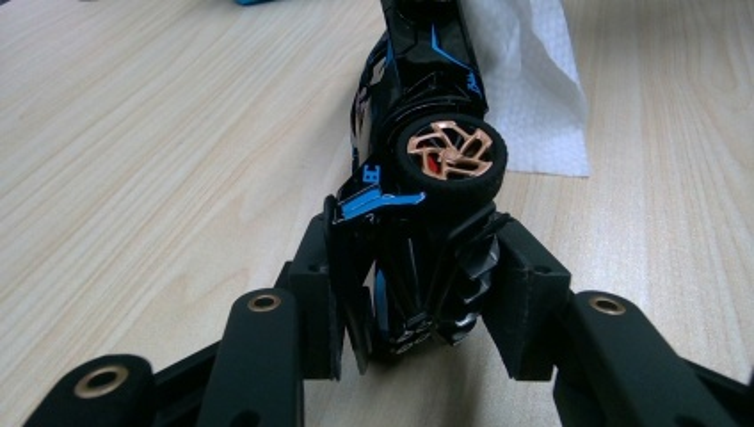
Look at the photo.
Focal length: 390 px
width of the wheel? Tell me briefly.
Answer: Something like 21 mm.
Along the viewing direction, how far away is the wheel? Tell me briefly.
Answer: Somewhere near 78 mm.
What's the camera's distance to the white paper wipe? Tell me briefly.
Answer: 106 mm or so.
